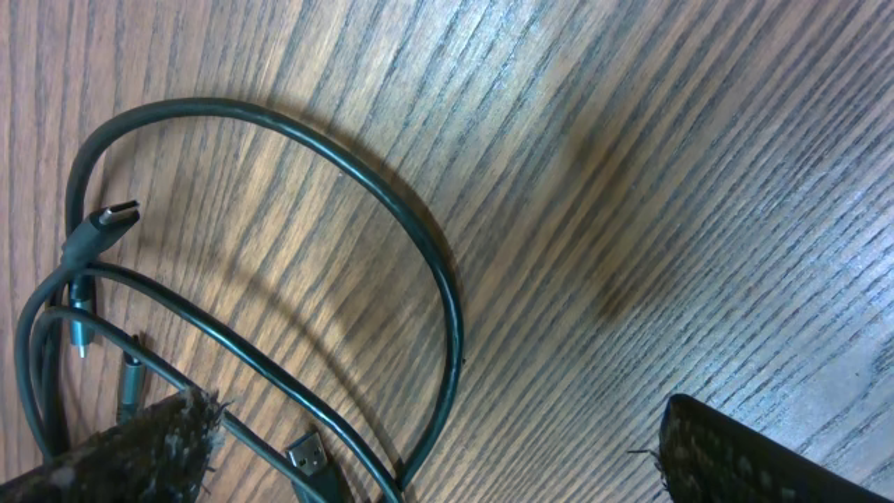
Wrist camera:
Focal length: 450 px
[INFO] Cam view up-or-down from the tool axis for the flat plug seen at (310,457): Down
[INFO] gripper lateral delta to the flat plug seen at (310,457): 1.9 inches left
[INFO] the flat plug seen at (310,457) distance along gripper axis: 1.8 inches
